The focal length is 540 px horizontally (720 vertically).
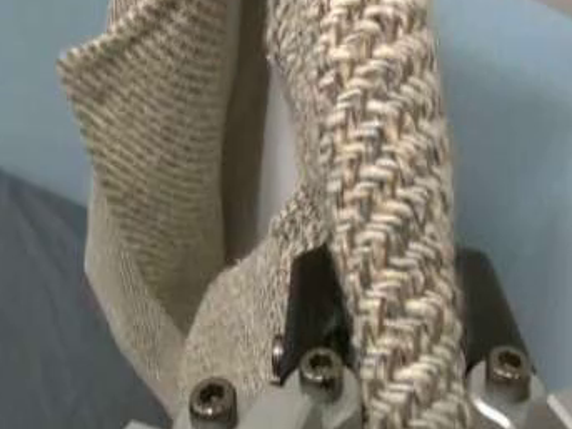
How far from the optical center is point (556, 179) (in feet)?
1.750

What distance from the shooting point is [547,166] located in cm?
54.1

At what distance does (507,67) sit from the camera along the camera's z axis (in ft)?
1.812

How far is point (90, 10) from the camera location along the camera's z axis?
2.153 ft

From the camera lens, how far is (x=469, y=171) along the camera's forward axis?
58.8 cm
